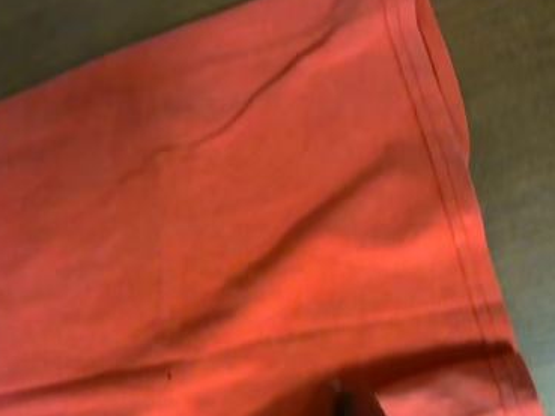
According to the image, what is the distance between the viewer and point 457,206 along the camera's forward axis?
21.7 cm

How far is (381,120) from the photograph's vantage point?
230 mm

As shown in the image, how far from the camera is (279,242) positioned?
0.796 feet

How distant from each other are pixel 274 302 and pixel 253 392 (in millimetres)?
48

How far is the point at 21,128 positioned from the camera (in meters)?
0.277

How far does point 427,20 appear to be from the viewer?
0.742 ft

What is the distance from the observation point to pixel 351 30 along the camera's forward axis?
0.763 ft

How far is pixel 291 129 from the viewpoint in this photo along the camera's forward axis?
241 millimetres

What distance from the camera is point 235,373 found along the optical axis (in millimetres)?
249

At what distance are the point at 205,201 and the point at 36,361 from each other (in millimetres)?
129

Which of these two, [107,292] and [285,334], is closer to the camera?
[285,334]

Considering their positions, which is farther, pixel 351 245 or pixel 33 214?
pixel 33 214

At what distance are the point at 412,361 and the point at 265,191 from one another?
0.362 feet

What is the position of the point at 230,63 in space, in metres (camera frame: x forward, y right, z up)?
(0.248, -0.022, 0.071)

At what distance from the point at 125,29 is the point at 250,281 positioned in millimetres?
144

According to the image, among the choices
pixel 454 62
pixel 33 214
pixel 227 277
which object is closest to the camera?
pixel 454 62

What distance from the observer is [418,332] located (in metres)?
0.228

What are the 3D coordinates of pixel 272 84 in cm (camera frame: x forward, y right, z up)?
(24.3, -0.1, 6.0)

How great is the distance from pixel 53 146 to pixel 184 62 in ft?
0.272

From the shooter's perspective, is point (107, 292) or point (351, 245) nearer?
point (351, 245)

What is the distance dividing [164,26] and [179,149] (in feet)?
0.206

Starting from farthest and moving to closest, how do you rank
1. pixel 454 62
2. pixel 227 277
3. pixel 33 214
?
pixel 33 214 > pixel 227 277 > pixel 454 62

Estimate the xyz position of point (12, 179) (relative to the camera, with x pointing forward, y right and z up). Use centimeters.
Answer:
(27.8, -13.9, 1.5)
